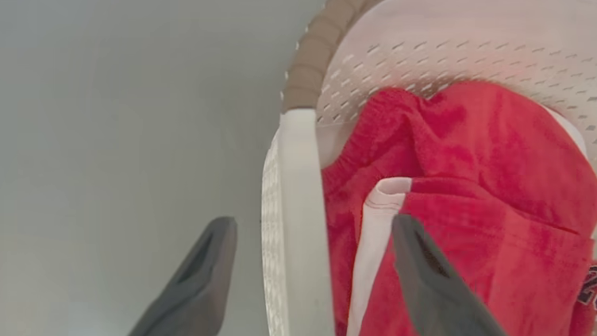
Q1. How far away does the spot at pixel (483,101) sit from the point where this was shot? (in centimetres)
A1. 21.5 cm.

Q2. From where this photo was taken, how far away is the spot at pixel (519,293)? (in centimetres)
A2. 21.0 cm.

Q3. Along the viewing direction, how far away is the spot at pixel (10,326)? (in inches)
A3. 8.5 in.

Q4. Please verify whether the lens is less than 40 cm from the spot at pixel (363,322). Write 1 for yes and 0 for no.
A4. 1

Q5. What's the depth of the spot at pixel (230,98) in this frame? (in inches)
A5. 10.4 in.

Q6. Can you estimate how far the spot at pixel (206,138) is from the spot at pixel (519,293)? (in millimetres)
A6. 212 mm.

